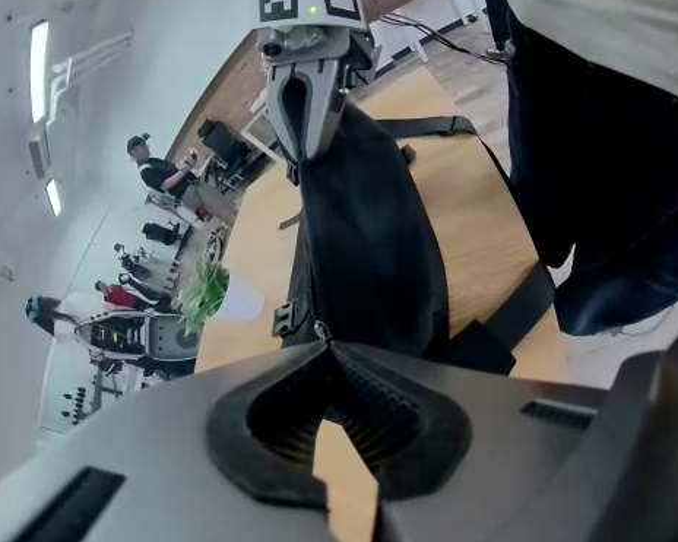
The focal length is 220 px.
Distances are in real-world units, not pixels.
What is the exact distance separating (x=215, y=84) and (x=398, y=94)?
312.5 cm

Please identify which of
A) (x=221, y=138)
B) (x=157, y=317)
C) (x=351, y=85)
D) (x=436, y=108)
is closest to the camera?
(x=351, y=85)

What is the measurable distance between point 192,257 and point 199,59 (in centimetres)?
335.1

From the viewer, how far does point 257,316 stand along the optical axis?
1.514 ft

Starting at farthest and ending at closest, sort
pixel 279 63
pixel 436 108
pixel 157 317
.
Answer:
pixel 157 317 → pixel 436 108 → pixel 279 63

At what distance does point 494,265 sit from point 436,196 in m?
0.129

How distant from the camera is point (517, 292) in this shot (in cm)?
19.6

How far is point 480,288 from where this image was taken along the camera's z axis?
0.226 metres

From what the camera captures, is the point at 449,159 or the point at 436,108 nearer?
the point at 449,159

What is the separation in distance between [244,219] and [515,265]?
758 mm

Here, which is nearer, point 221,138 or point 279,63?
point 279,63

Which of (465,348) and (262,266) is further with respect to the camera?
(262,266)

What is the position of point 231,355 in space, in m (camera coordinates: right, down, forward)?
(-0.246, 0.205, 0.476)

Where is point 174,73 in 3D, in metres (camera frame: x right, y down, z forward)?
(-2.167, -2.536, 1.732)

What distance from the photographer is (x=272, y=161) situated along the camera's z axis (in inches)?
112.70

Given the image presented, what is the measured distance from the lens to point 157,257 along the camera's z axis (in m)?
4.157

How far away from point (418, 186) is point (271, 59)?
10.45 inches

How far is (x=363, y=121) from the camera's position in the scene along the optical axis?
26.0 centimetres

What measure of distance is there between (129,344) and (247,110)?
310.8 cm

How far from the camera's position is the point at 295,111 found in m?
0.192

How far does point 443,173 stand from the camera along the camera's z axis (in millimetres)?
298

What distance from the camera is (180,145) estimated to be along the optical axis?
2787 mm

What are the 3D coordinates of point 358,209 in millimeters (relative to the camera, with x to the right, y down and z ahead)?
(21, -65, 227)
